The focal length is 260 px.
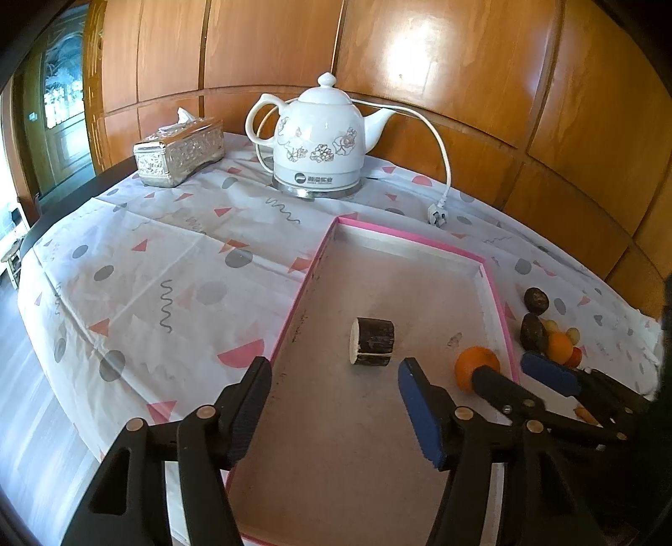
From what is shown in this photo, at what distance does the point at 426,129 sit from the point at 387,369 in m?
0.435

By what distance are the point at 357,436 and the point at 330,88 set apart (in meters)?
0.424

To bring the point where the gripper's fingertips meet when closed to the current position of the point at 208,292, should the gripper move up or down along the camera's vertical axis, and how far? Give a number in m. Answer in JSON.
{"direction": "up", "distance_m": 0.034}

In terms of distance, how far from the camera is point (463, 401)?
0.571ft

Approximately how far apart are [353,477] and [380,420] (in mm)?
45

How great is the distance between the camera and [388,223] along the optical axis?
0.326m

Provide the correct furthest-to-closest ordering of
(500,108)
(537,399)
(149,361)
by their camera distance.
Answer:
(500,108) → (149,361) → (537,399)

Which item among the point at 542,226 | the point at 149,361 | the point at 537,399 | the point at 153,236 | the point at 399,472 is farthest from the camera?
the point at 542,226

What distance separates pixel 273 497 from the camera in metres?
0.116

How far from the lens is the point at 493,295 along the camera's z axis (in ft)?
0.763

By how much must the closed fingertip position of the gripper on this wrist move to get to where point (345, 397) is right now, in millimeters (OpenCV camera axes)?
(9, 40, 40)

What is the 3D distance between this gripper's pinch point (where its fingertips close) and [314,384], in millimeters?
56

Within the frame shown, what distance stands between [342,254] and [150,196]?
0.370 meters

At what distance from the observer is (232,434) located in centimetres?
6.3

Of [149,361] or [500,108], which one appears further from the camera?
[500,108]

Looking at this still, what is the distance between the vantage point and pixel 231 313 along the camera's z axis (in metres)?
0.212

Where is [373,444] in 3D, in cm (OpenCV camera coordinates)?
(2.6, 10.1, 14.9)

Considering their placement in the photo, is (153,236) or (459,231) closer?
(153,236)

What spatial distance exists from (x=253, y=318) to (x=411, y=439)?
15.8 cm

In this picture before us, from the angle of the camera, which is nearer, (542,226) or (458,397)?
(458,397)

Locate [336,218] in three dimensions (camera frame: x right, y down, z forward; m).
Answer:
(0.003, -0.081, 0.278)

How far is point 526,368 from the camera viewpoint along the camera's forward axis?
15.2 cm

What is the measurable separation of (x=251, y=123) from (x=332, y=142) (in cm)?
14.7

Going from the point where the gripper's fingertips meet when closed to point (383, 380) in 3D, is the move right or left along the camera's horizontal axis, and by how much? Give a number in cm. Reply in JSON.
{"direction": "right", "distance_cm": 3.8}

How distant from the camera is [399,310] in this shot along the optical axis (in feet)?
0.770

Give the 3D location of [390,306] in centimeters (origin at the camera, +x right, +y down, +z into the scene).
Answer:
(5.3, 1.4, 23.6)

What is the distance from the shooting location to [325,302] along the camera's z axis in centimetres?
22.9
